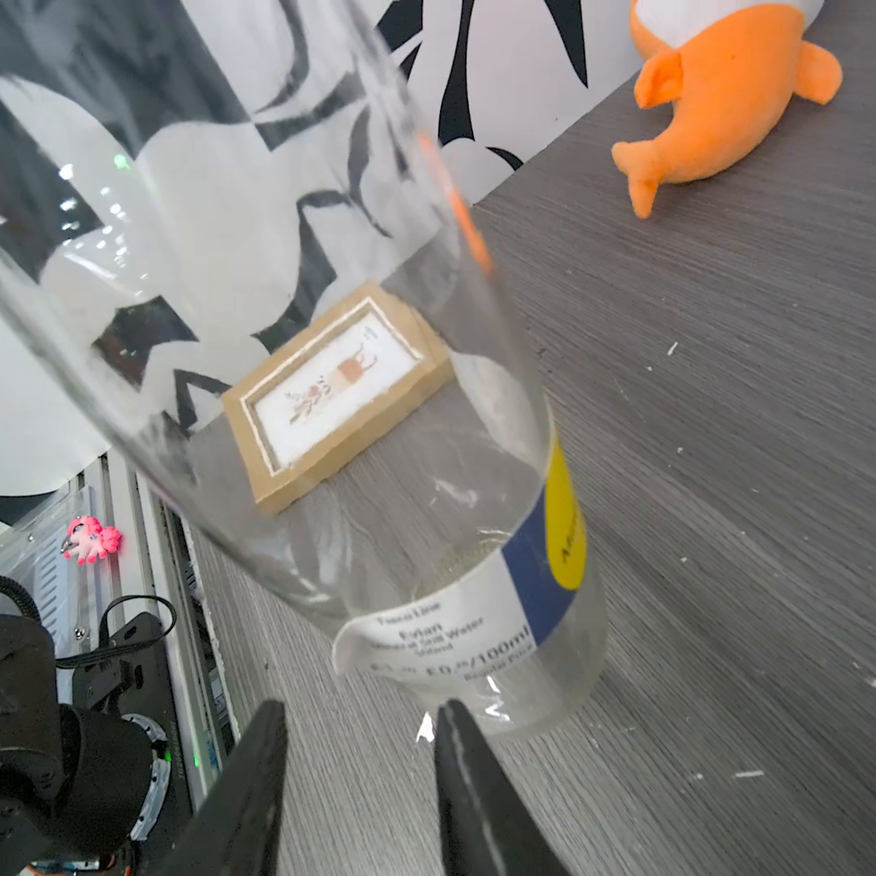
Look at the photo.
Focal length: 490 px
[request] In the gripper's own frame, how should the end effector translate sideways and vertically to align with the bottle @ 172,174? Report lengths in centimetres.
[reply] Move 2.8 cm left and 8.8 cm up.
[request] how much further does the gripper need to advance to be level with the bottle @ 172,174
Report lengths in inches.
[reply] Roughly 0.5 in.
